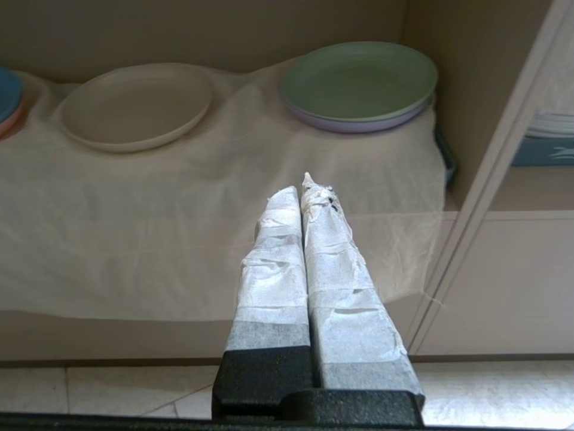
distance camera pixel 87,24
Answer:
About 59.8 cm
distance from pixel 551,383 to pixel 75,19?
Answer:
About 103.2 cm
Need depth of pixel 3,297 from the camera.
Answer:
About 52.8 cm
